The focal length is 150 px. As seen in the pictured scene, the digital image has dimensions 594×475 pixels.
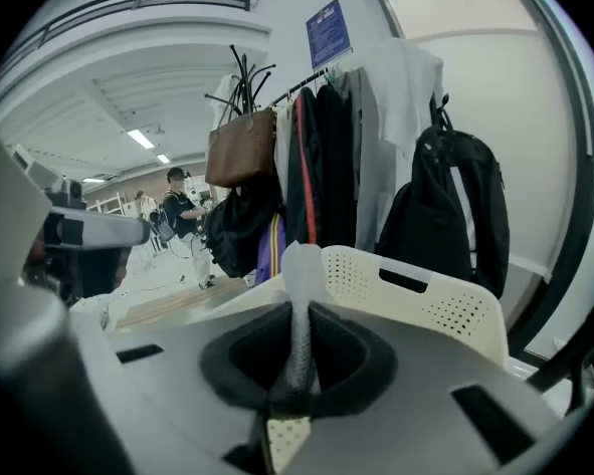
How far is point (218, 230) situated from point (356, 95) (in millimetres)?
814

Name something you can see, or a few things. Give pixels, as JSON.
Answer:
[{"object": "pale towel", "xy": [303, 266]}]

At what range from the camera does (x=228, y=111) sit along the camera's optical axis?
568 millimetres

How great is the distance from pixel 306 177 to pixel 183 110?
10.752 ft

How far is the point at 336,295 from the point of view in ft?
0.919

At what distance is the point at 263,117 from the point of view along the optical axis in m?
0.471

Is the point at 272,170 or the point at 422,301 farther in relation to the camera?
the point at 272,170

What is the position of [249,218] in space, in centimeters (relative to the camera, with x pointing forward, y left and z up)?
(61.8, 19.9, 7.9)

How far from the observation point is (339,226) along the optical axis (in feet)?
1.607

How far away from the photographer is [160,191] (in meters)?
3.298

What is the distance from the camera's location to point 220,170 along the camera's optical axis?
1.793 ft

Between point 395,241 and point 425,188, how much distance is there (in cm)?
15.2

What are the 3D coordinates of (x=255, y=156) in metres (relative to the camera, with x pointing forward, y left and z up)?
(0.486, 0.148, 0.288)

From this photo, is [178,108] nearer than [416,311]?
No

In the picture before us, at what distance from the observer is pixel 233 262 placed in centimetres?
74.0

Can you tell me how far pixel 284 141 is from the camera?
539mm

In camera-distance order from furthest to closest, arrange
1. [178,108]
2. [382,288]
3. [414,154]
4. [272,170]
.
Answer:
1. [178,108]
2. [272,170]
3. [414,154]
4. [382,288]

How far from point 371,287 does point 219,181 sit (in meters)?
0.635
